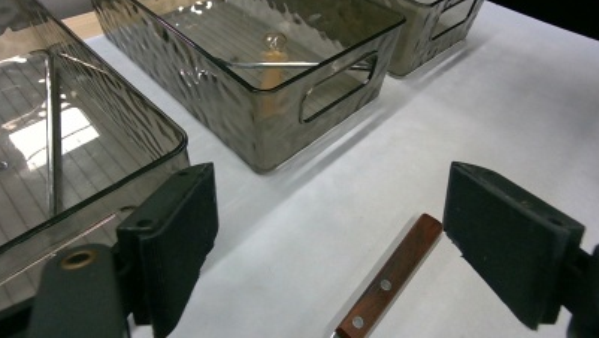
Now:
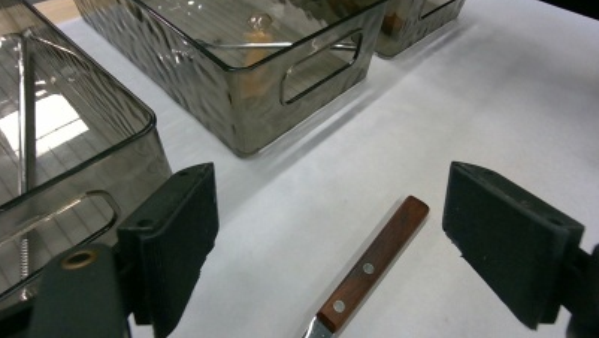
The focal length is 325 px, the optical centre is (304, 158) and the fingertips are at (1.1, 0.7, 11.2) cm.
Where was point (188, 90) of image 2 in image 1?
[209, 107]
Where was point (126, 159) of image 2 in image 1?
[157, 179]
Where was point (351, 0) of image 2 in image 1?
[365, 22]
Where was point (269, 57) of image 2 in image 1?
[292, 79]
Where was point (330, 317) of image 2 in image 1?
[349, 333]
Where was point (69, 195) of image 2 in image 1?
[104, 212]
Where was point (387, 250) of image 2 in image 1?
[403, 267]
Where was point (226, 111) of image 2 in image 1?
[247, 129]
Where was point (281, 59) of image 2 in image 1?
[302, 80]
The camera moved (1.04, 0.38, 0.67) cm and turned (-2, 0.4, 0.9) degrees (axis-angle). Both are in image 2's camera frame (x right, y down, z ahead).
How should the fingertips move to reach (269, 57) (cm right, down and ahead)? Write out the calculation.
In image 1: (292, 79)
Lens distortion: small
Without the rotation = (292, 79) rotated by (2, -0.4, -0.9) degrees = (288, 67)
Disparity in x = 288 - 269 = 19 px
Pixels from centre = 288 - 304 = -16 px
Depth = (focal length * move right - pixels from centre * move ahead) / disparity = (325 * 1.04 - (-16) * 0.67) / 19 = (338 - (-10.72)) / 19 = 348.72 / 19 = 18.4 cm
Right of the camera = (x - centre x) * depth / focal length = (269 - 304) * 18.4 / 325 = -2.0 cm
Down from the camera = (y - centre y) * depth / focal length = (57 - 158) * 18.4 / 325 = -5.7 cm
From the fingertips = (right, down, depth) - fingertips = (-2.0, -5.7, 18.4) - (1.1, 0.7, 11.2) = (-3.1, -6.4, 7.2) cm
Between the fingers? no
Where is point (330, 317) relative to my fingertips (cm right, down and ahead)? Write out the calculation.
In image 1: (349, 333)
Lens distortion: small
Without the rotation = (349, 333) rotated by (2, -0.4, -0.9) degrees = (349, 318)
Disparity in x = 349 - 330 = 19 px
Pixels from centre = 349 - 304 = 45 px
Depth = (focal length * move right - pixels from centre * move ahead) / disparity = (325 * 1.04 - 45 * 0.67) / 19 = (338 - 30.15) / 19 = 307.85 / 19 = 16.2 cm
Right of the camera = (x - centre x) * depth / focal length = (330 - 304) * 16.2 / 325 = 1.3 cm
Down from the camera = (y - centre y) * depth / focal length = (317 - 158) * 16.2 / 325 = 7.9 cm
From the fingertips = (right, down, depth) - fingertips = (1.3, 7.9, 16.2) - (1.1, 0.7, 11.2) = (0.2, 7.2, 5.0) cm
Between the fingers? no
